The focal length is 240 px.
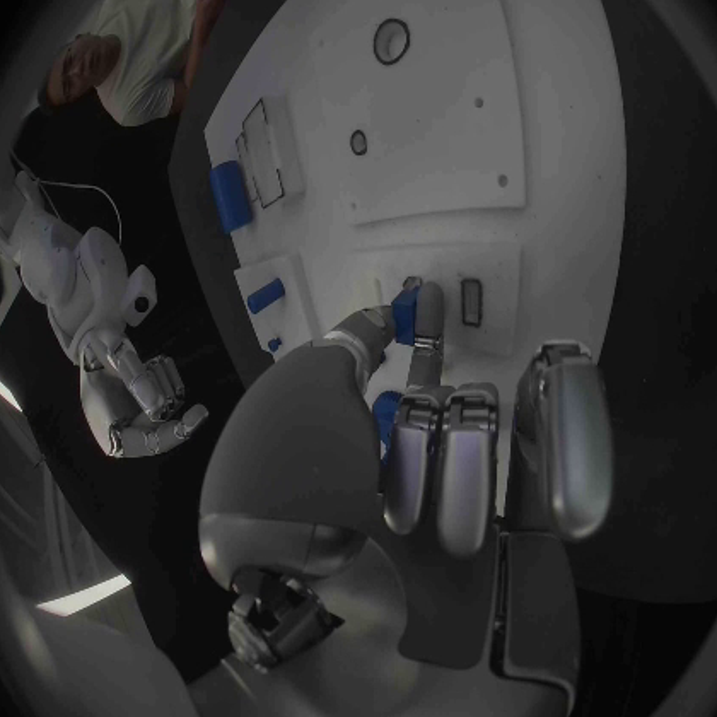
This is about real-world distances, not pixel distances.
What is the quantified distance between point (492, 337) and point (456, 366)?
3.6cm

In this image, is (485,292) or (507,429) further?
(507,429)

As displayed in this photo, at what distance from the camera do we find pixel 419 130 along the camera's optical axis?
0.091m

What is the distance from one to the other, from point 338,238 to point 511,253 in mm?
117

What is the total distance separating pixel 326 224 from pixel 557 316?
0.159 meters

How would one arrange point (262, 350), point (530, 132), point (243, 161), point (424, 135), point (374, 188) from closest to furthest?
point (530, 132) < point (424, 135) < point (374, 188) < point (243, 161) < point (262, 350)

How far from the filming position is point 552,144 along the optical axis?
0.062 meters

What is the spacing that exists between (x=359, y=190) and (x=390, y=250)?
1.38 inches

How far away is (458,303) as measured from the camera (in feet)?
0.396

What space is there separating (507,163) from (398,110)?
58mm

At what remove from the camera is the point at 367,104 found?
0.099 m

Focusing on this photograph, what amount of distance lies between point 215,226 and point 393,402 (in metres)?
0.340

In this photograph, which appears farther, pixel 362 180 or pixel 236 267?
pixel 236 267

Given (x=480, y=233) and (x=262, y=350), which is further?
(x=262, y=350)

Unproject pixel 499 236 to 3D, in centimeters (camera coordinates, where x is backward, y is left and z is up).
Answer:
(-9.8, -7.0, 5.0)

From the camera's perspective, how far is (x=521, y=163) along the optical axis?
7.1cm

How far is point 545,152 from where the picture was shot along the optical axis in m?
0.066

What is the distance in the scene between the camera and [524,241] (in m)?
0.090

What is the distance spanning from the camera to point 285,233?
20.0 cm

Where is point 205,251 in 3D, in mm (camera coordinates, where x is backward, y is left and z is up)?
(-377, 293, 162)

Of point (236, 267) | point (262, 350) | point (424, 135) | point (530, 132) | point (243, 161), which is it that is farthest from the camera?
point (262, 350)

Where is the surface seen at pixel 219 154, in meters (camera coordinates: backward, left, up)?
(-0.214, 0.171, 0.195)

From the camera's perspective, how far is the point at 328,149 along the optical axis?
0.135 metres
